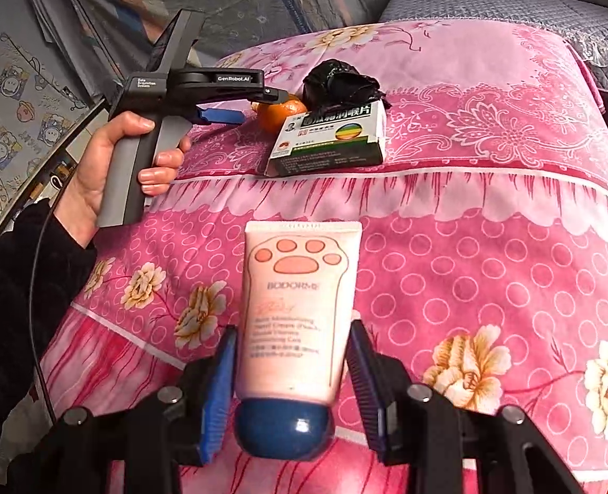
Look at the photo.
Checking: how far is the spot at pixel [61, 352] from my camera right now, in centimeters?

24.0 cm

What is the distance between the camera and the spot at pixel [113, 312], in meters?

0.248 m

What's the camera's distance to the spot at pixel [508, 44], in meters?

0.287 m

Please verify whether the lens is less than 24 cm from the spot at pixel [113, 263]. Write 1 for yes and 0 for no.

0

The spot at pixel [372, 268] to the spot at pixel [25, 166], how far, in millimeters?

2572 mm

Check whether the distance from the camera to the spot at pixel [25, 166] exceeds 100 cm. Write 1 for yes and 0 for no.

1

